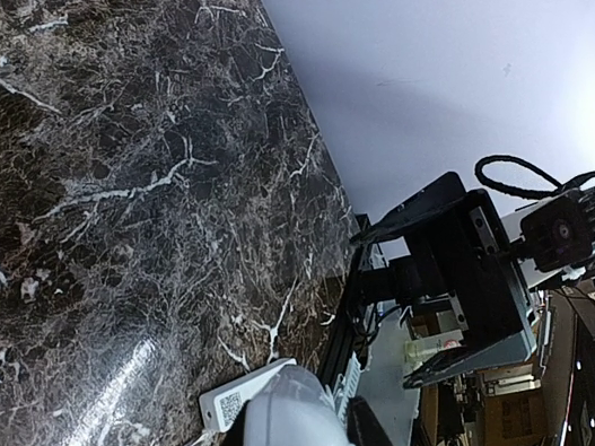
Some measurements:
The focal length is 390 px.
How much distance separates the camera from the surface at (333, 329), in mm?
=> 591mm
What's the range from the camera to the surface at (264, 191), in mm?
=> 497mm
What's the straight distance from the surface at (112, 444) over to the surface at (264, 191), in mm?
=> 350mm
